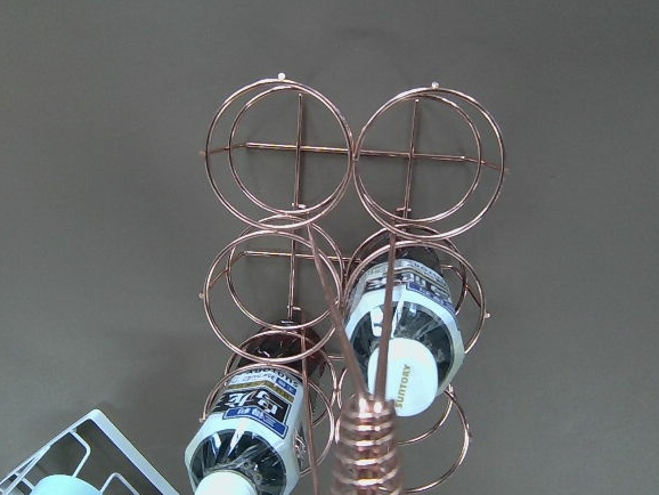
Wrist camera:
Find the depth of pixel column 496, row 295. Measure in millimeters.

439 mm.

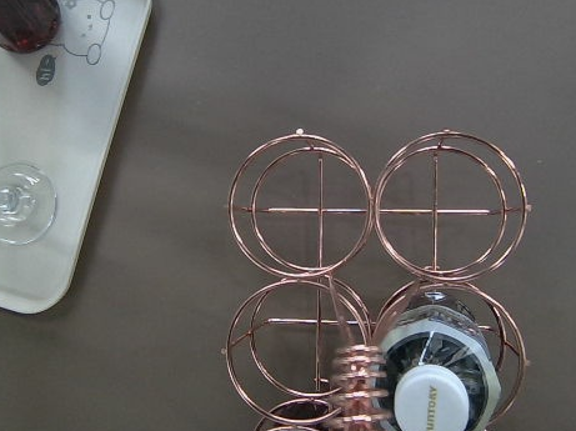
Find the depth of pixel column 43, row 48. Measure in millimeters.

501 mm.

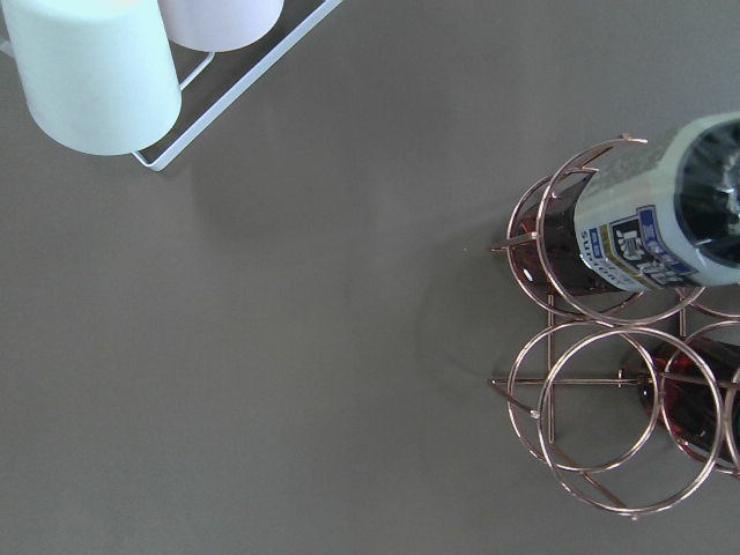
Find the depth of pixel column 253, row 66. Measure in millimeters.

365 mm.

